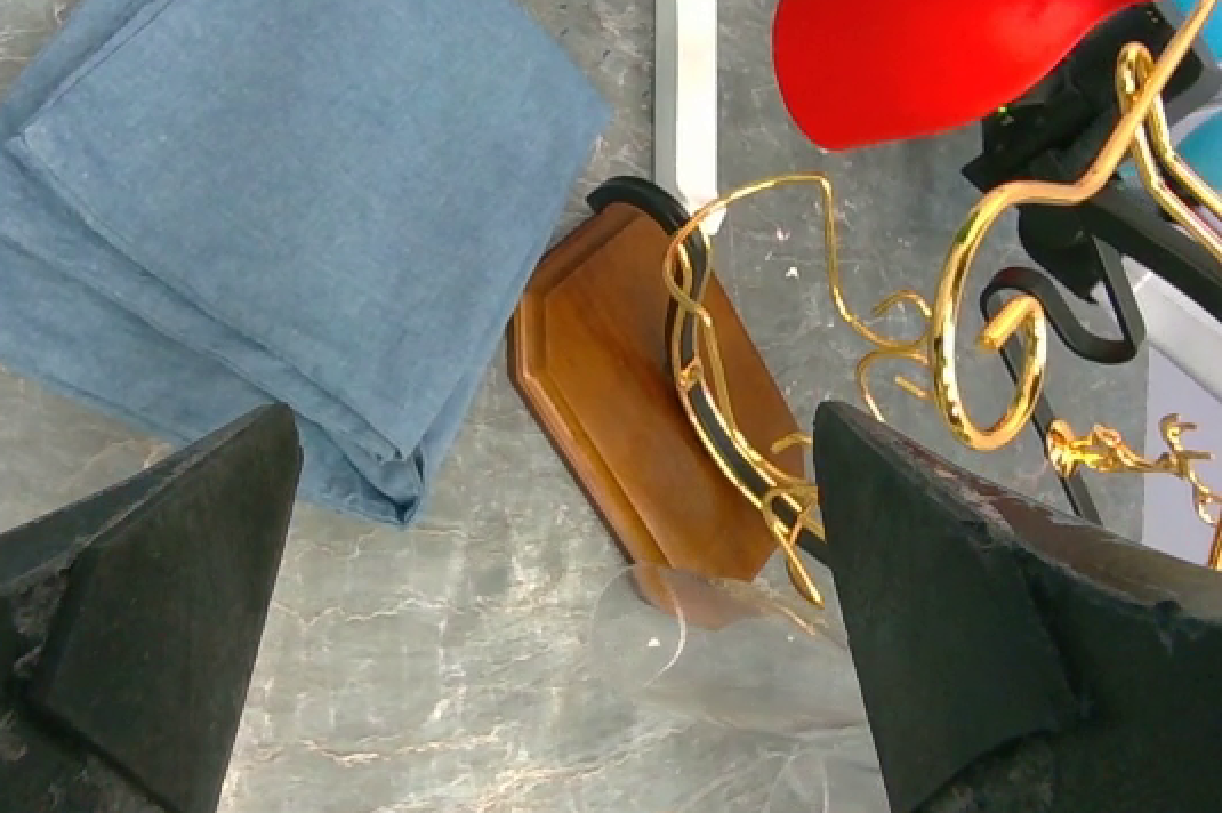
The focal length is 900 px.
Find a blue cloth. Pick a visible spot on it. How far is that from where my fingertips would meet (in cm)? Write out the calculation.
Where the fingertips would meet: pixel (550, 417), depth ≈ 14.9 cm
Blue cloth: pixel (279, 172), depth ≈ 34.8 cm
Ahead = object depth - fingertip depth = 34.8 - 14.9 = 19.9 cm
Right of the fingertips ≈ -10.9 cm
Down from the fingertips ≈ -7.0 cm
Distance = sqrt(ahead^2 + right^2 + down^2) = sqrt(19.9^2 + (-10.9)^2 + (-7.0)^2) = 23.7 cm
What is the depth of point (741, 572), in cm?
47.9
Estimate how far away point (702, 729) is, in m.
0.47
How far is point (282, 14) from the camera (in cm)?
35.4
